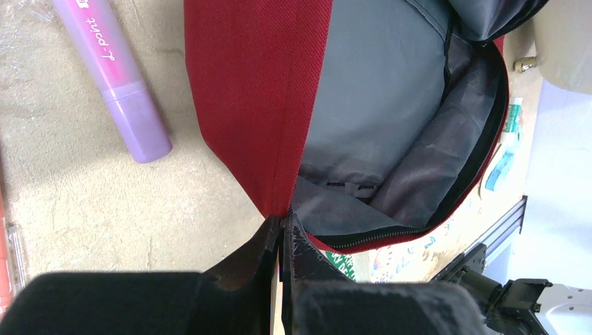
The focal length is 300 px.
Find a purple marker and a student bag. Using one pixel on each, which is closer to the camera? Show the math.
Purple marker: pixel (115, 76), depth ≈ 16.3 cm
Student bag: pixel (244, 105), depth ≈ 13.0 cm
Depths: 13.0 < 16.3
Answer: student bag
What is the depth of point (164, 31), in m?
0.183
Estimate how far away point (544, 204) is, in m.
0.663
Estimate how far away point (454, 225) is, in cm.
50.2
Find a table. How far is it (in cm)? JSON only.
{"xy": [84, 209], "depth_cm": 18.0}
